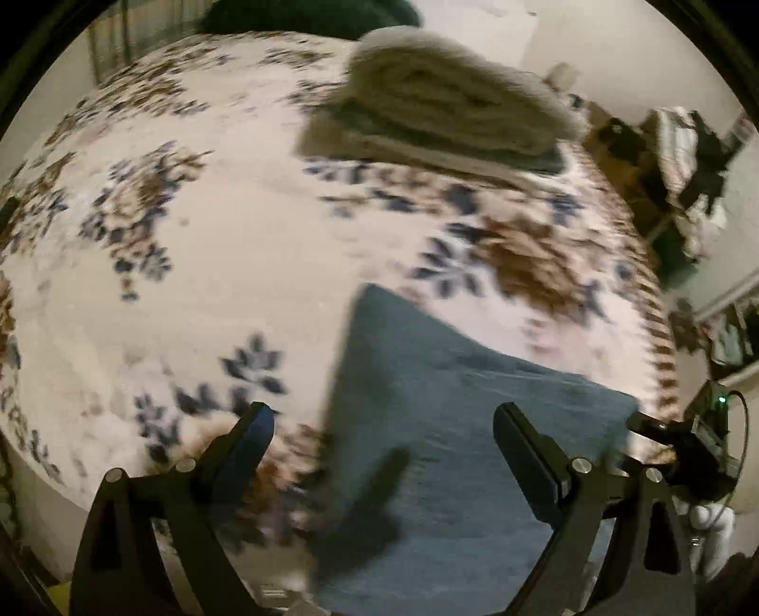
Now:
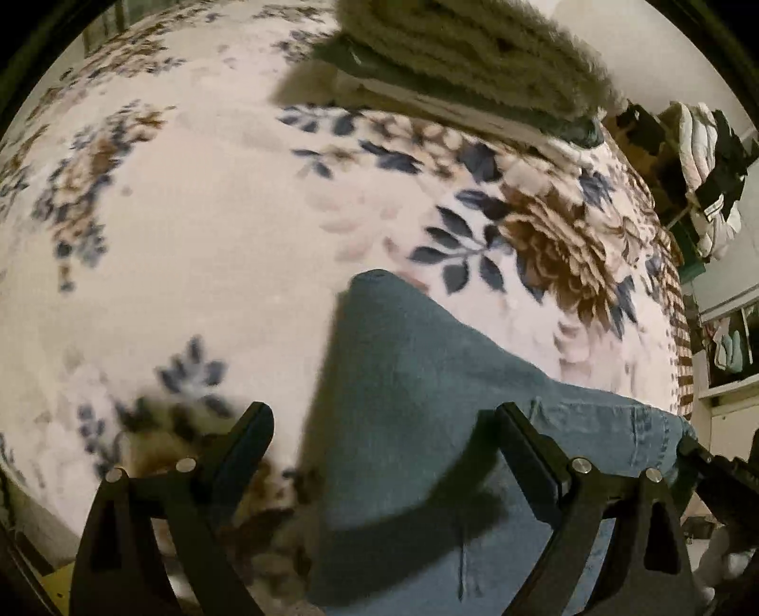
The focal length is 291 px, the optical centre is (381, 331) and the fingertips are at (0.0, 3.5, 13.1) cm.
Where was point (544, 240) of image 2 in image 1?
[514, 256]
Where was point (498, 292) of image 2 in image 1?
[479, 298]
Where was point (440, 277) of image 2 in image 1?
[433, 289]
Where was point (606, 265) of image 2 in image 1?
[571, 272]
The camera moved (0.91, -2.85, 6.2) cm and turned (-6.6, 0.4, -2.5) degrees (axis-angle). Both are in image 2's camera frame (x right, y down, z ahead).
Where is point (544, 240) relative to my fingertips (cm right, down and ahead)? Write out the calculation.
In image 1: (514, 256)
Lens distortion: too large to triangulate
Depth by eye ≈ 19.9 cm
Right of the camera ≈ 13.1 cm
Down from the camera ≈ -7.4 cm
Offset = (right, down, depth) - fingertips = (13.1, -7.4, 19.9) - (0.0, 3.5, 13.1) = (13.1, -10.9, 6.8) cm
Between the fingers? no
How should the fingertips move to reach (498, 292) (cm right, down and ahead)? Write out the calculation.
In image 1: (479, 298)
Lens distortion: small
With the camera's turn undone = (479, 298) rotated by (6.6, -0.4, 2.5) degrees = (481, 268)
Parallax in y = 268 - 292 = -24 px
Pixels from centre = 268 - 331 = -63 px
Depth = (focal length * move down - pixels from centre * move ahead) / parallax = (291 * (-2.85) - (-63) * 6.2) / (-24) = (-829.35 - (-390.6)) / (-24) = -438.75 / (-24) = 18.3 cm
Right of the camera ≈ 7.8 cm
Down from the camera ≈ -2.6 cm
Offset = (right, down, depth) - fingertips = (7.8, -2.6, 18.3) - (0.0, 3.5, 13.1) = (7.8, -6.1, 5.2) cm
Between the fingers? no
